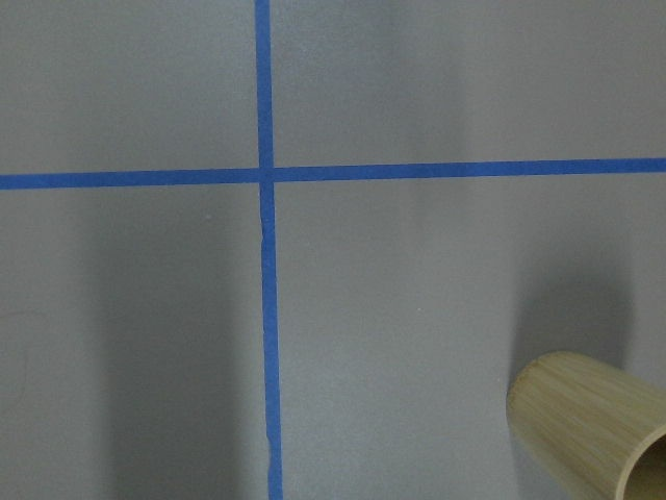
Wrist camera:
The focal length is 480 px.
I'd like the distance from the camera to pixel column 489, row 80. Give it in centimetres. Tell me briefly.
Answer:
Approximately 33.5 cm.
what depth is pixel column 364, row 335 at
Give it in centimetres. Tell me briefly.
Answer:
Pixel column 364, row 335 sits about 33.6 cm away.
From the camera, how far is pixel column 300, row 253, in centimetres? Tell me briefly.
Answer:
Maybe 33.3 cm.
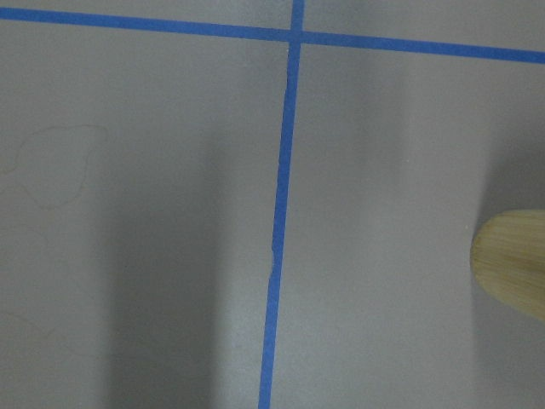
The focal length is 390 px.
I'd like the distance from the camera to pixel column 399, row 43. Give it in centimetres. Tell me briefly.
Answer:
Approximately 33.2 cm.
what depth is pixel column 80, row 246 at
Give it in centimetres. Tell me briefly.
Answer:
Pixel column 80, row 246 sits about 33.7 cm away.
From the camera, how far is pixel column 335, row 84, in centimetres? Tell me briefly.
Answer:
Maybe 33.3 cm.
